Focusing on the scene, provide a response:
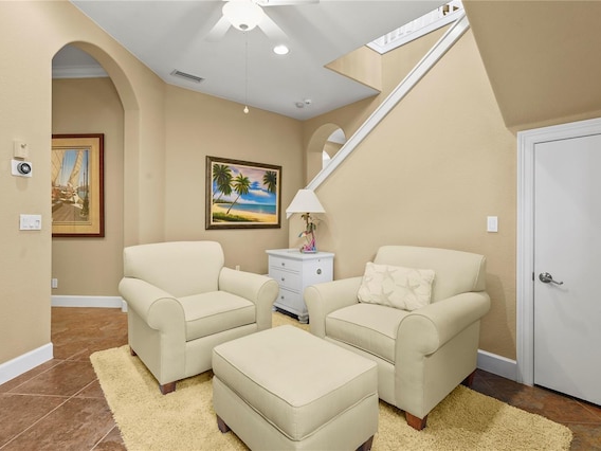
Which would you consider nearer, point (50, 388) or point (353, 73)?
point (50, 388)

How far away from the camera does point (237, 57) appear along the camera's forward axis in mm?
3437

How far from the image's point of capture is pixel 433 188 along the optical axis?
272cm

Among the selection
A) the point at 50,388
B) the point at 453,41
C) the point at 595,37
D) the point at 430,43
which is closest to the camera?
the point at 595,37

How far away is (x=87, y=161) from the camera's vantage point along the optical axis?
153 inches

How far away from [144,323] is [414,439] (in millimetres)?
1859

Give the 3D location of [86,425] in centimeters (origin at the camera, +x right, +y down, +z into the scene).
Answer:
(-120, 112, 175)

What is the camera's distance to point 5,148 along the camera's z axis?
2.18 m

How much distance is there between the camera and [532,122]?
2160 millimetres

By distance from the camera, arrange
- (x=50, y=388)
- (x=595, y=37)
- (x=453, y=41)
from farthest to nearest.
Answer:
1. (x=453, y=41)
2. (x=50, y=388)
3. (x=595, y=37)

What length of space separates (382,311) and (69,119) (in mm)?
4308

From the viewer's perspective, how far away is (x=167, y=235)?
4126 mm

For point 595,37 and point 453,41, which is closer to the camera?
point 595,37

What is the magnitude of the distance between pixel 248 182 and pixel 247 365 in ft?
12.2

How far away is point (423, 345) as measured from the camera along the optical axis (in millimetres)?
1619

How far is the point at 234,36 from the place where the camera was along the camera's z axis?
9.99ft

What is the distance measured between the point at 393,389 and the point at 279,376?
794 millimetres

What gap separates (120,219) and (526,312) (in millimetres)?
4298

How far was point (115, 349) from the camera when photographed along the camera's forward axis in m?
2.70

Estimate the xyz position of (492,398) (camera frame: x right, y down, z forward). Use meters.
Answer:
(1.25, 1.13, 2.01)

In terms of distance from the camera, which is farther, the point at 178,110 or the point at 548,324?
the point at 178,110

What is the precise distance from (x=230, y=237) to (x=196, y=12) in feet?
9.50

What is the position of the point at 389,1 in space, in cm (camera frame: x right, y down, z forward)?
(75, -188, 260)
